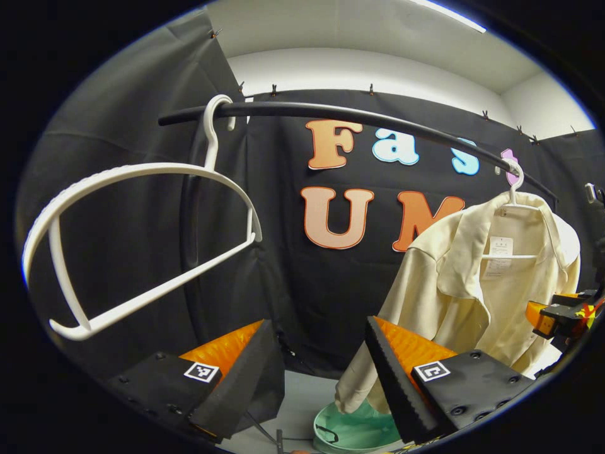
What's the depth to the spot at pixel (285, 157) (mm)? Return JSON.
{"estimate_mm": 998}
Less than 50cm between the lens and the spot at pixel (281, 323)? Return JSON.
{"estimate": false}
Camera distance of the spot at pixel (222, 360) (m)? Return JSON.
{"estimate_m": 0.079}
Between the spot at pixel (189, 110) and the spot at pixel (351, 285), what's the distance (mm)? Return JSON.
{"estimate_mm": 995}
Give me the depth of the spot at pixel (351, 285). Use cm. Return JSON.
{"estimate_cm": 94.8}
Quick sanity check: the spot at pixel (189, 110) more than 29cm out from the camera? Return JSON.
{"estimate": false}
